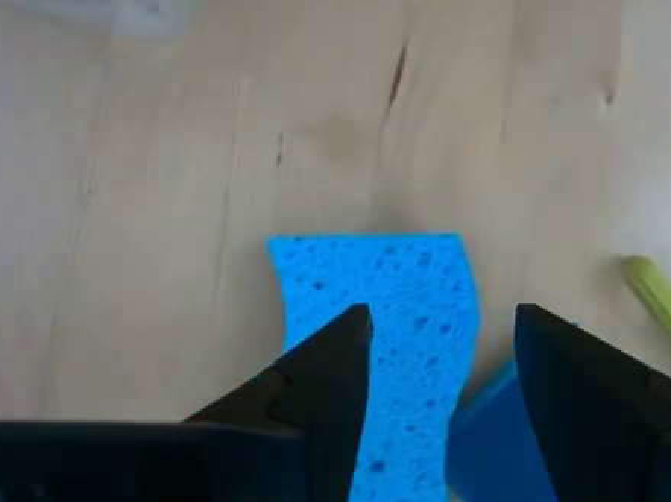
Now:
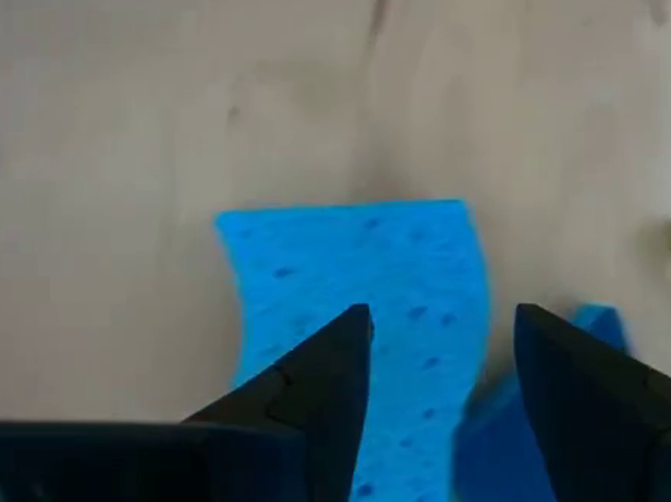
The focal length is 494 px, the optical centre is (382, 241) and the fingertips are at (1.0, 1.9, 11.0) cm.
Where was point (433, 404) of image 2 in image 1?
[433, 395]
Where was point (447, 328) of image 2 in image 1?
[444, 334]
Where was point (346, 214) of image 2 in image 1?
[368, 241]
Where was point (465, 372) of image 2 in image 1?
[459, 370]
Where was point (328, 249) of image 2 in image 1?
[355, 268]
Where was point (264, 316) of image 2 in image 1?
[300, 323]
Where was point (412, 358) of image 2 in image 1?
[416, 358]
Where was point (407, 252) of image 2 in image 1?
[415, 273]
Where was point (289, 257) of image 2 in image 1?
[321, 274]
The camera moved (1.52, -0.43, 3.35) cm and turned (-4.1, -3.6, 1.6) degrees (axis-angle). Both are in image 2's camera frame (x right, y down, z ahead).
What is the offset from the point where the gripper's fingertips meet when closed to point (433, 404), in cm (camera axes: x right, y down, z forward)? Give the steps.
Match in image 1: (433, 395)
Lens distortion: small
Corrected for the turn = (433, 395) rotated by (4.1, 3.6, -1.6) degrees = (467, 356)
Shift in y = 356 - 404 = -48 px
Pixels from centre = 356 - 241 = 115 px
Depth = (focal length * move down - pixels from centre * move ahead) / shift = (494 * (-0.43) - 115 * 3.35) / (-48) = (-212.42 - 385.25) / (-48) = -597.67 / (-48) = 12.5 cm
Right of the camera = (x - centre x) * depth / focal length = (433 - 382) * 12.5 / 494 = 1.3 cm
Down from the camera = (y - centre y) * depth / focal length = (404 - 241) * 12.5 / 494 = 4.1 cm
Offset = (right, down, depth) - fingertips = (1.3, 4.1, 12.5) - (1.0, 1.9, 11.0) = (0.3, 2.2, 1.5) cm
If I closed now, would that point be between the fingertips? no
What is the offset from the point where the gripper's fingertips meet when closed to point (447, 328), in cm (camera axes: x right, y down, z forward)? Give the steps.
Match in image 1: (444, 334)
Lens distortion: small
Corrected for the turn = (444, 334) rotated by (4.1, 3.6, -1.6) degrees = (477, 296)
Shift in y = 296 - 328 = -32 px
Pixels from centre = 296 - 241 = 55 px
Depth = (focal length * move down - pixels from centre * move ahead) / shift = (494 * (-0.43) - 55 * 3.35) / (-32) = (-212.42 - 184.25) / (-32) = -396.67 / (-32) = 12.4 cm
Right of the camera = (x - centre x) * depth / focal length = (447 - 382) * 12.4 / 494 = 1.6 cm
Down from the camera = (y - centre y) * depth / focal length = (328 - 241) * 12.4 / 494 = 2.2 cm
Offset = (right, down, depth) - fingertips = (1.6, 2.2, 12.4) - (1.0, 1.9, 11.0) = (0.6, 0.3, 1.4) cm
If I closed now, would that point be between the fingertips? maybe
